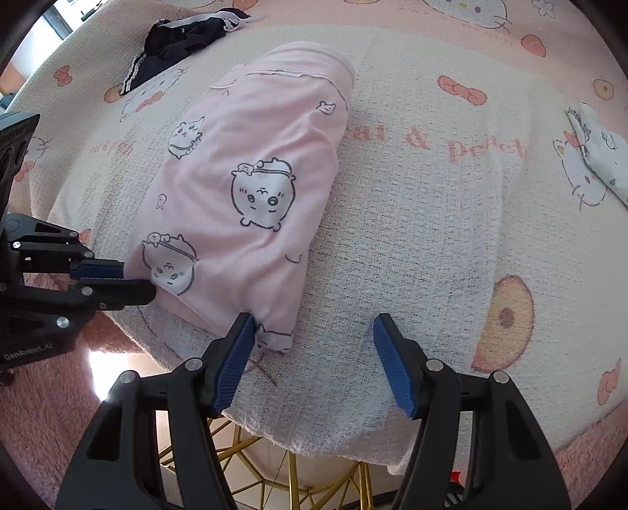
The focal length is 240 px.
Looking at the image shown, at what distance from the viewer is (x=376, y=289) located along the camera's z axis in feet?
0.393

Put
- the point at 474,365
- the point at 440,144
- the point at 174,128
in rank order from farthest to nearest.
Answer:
the point at 174,128, the point at 440,144, the point at 474,365

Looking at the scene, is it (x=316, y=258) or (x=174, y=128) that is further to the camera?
(x=174, y=128)

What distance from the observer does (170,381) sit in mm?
65

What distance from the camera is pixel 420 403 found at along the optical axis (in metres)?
0.061

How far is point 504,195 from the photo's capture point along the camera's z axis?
11.9 centimetres

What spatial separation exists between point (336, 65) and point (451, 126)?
9.5 cm

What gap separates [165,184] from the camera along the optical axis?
0.124 metres

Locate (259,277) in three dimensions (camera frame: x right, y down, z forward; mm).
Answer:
(-23, 8, 108)

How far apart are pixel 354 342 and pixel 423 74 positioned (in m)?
0.236

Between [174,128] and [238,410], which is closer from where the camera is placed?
[238,410]

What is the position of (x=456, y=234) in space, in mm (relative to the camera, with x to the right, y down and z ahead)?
(83, -14, 119)

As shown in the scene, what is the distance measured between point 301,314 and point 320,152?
8.3cm

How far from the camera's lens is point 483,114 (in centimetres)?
13.8

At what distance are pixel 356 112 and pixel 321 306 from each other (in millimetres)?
141

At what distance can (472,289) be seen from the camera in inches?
4.31

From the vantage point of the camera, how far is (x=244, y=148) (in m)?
0.116
